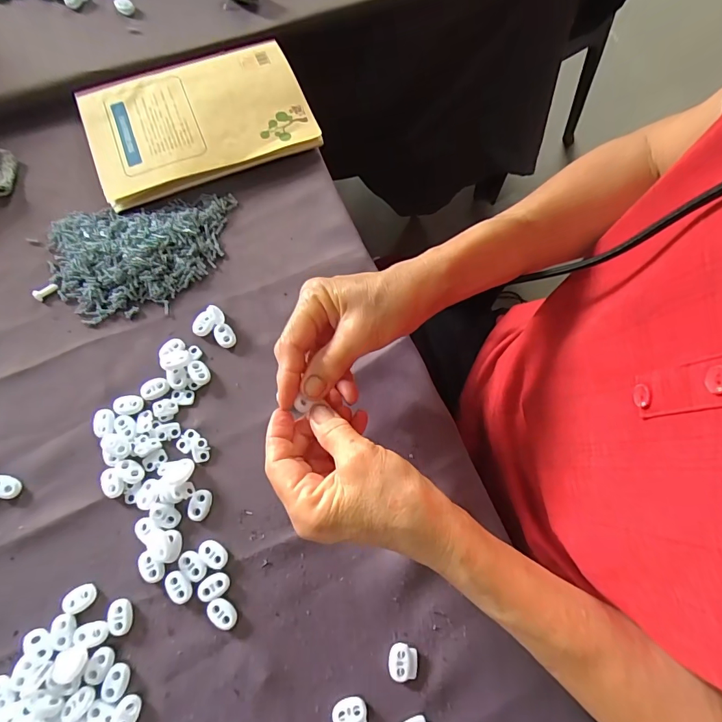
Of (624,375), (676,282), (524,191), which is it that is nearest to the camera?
(676,282)

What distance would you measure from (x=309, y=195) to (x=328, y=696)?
40.9cm

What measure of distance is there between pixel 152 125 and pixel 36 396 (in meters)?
0.272

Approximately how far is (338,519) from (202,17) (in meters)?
0.531

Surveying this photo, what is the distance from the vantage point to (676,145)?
0.937 ft

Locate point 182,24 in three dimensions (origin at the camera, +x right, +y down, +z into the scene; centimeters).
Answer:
(-18.9, -35.7, 45.4)

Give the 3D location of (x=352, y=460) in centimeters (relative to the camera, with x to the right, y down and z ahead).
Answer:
(-0.4, 5.5, 23.1)

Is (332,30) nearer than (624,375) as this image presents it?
No

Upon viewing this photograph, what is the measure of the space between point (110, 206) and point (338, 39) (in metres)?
0.325

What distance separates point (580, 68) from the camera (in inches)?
35.41

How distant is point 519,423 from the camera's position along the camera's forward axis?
13.23 inches

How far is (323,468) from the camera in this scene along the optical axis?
274 millimetres

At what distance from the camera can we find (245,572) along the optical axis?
0.307m

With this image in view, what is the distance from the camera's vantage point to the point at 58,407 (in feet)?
1.125

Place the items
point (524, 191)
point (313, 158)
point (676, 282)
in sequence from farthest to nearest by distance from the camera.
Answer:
1. point (524, 191)
2. point (313, 158)
3. point (676, 282)

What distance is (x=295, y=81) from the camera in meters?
0.428

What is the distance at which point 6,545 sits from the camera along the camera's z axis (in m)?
0.311

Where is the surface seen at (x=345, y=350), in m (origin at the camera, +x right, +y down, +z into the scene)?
(-0.010, -0.006, 0.266)

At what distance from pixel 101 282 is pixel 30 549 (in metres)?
0.216

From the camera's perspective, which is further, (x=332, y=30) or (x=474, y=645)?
(x=332, y=30)

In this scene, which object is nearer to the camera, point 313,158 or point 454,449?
point 454,449

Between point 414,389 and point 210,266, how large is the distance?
8.40 inches

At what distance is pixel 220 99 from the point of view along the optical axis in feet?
1.392
